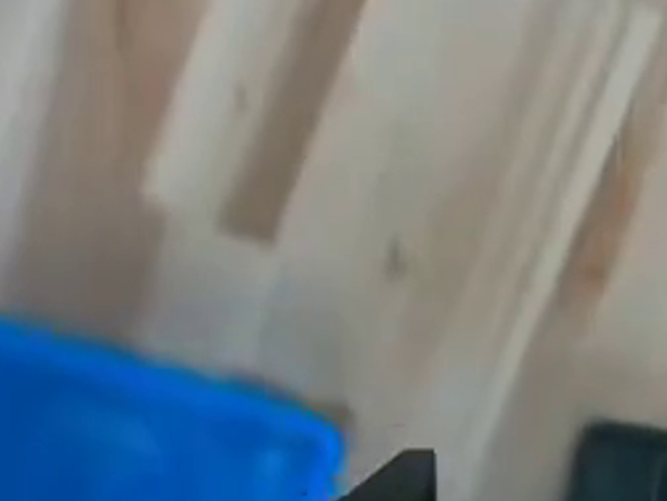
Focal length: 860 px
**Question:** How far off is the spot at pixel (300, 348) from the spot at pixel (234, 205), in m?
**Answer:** Roughly 0.053 meters.

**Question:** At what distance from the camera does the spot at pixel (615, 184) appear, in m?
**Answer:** Roughly 0.283 meters.

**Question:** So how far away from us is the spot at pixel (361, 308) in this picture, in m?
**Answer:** Roughly 0.297 meters.

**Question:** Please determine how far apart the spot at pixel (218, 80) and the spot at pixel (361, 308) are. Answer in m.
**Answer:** Roughly 0.086 meters.

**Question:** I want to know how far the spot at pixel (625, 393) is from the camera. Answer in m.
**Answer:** Roughly 0.289 meters.

